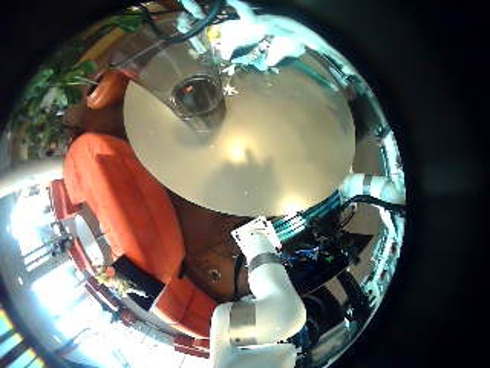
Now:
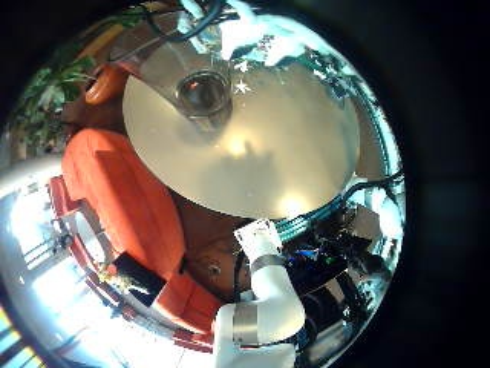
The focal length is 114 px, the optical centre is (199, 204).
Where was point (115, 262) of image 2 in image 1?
[114, 265]
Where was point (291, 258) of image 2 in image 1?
[291, 258]
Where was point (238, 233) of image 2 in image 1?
[235, 234]
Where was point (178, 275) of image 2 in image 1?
[177, 279]
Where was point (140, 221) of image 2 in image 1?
[139, 224]
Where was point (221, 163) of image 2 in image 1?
[217, 163]
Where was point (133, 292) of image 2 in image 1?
[132, 295]
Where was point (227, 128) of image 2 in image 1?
[221, 128]
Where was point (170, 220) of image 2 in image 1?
[170, 223]
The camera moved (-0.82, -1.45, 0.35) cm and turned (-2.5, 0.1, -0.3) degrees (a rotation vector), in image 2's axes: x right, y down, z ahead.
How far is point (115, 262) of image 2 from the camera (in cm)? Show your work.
Match in image 1: (114, 265)
Lens distortion: too large to triangulate
Depth by eye: about 60.3 cm
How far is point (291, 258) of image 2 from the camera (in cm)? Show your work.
Match in image 1: (291, 258)
Lens distortion: too large to triangulate
Depth by eye: about 37.8 cm
